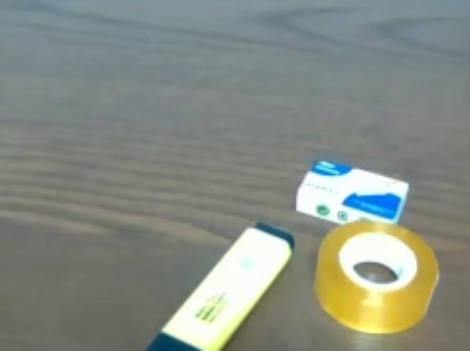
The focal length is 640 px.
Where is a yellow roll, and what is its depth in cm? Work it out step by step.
Pixel: (370, 306)
Opposite edges: (316, 271), (434, 284)
Span in the image = √((434 − 316)² + (284 − 271)²) = 119 px
Actual span ≈ 5.3 cm
Depth = focal length × actual span / span in the image = 640 × 5.3 / 119 = 28.5 cm
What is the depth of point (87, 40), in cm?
45.9
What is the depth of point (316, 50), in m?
0.467
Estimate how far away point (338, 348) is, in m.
0.281
